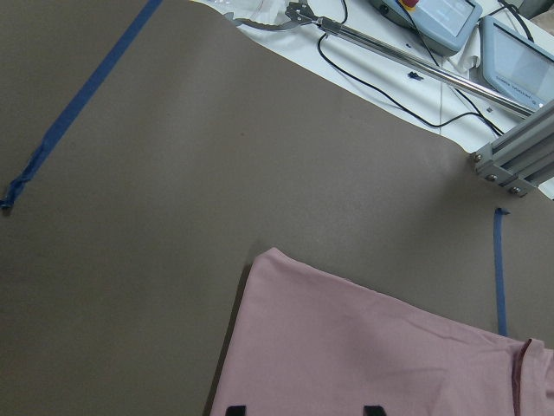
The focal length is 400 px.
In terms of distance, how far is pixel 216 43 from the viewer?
0.383 m

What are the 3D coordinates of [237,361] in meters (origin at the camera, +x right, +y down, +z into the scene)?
(-0.026, 0.098, 0.260)

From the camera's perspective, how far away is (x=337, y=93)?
1.369ft

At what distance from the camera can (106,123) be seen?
0.302 meters

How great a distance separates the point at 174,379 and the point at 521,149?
1.241 feet

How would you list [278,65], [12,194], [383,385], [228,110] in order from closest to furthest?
[12,194] → [383,385] → [228,110] → [278,65]

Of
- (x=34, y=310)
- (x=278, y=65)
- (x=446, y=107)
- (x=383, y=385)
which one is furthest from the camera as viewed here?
(x=446, y=107)

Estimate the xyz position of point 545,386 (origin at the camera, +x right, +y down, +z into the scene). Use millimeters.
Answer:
(234, 153, 348)

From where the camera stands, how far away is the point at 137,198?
0.285m

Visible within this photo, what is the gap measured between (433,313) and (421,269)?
3.9cm

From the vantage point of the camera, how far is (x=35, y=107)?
287mm

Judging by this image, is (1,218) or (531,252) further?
(531,252)

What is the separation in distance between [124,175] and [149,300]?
0.304 ft

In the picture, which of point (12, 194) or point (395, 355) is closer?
point (12, 194)

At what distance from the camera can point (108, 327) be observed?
242 mm

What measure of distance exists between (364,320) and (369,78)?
439 millimetres

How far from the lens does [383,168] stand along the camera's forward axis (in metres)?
0.395

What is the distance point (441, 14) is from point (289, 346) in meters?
0.713

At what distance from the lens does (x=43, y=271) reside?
24.2cm

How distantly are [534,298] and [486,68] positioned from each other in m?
0.495

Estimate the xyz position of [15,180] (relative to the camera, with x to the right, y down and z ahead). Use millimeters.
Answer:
(-169, -19, 259)

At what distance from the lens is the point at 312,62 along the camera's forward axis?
59.5 centimetres

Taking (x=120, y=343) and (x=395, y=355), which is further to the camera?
(x=395, y=355)
